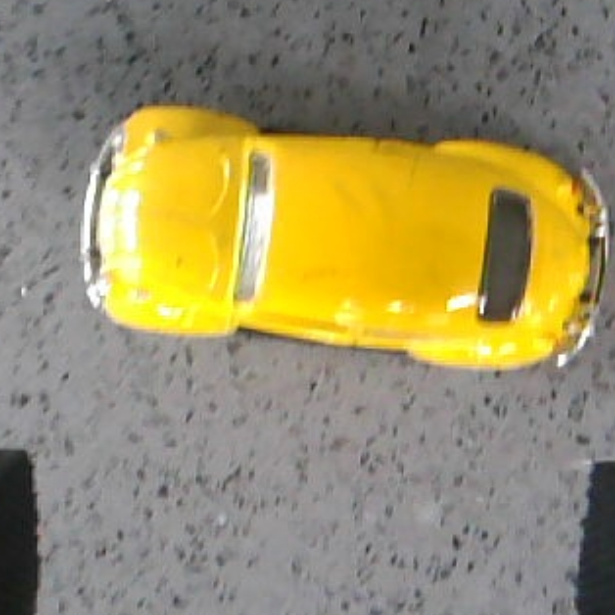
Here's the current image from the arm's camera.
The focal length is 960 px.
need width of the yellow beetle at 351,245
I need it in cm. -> 4.1 centimetres
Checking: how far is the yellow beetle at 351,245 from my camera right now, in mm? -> 183 millimetres
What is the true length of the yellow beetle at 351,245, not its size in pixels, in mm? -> 110 millimetres
